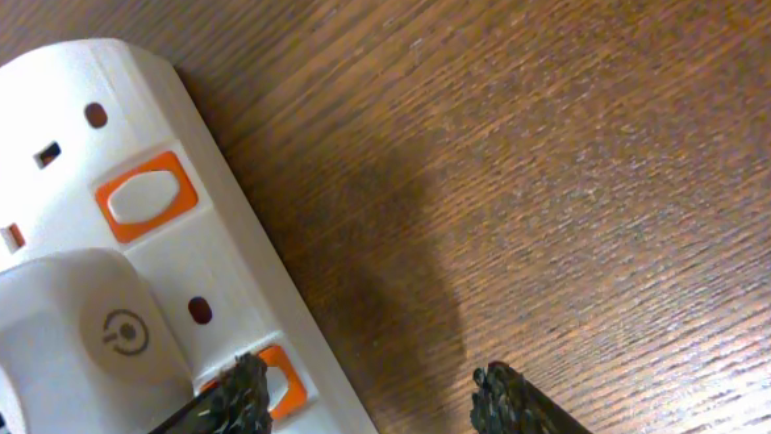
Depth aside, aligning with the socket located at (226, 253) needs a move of 3.7 cm left and 2.2 cm up.
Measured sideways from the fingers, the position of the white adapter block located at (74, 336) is 5.2 cm left.
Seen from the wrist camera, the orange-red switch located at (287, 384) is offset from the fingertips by 2.1 cm left.
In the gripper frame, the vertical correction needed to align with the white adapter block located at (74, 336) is 2.3 cm up.
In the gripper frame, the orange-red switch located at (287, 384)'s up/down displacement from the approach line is 0.5 cm down.
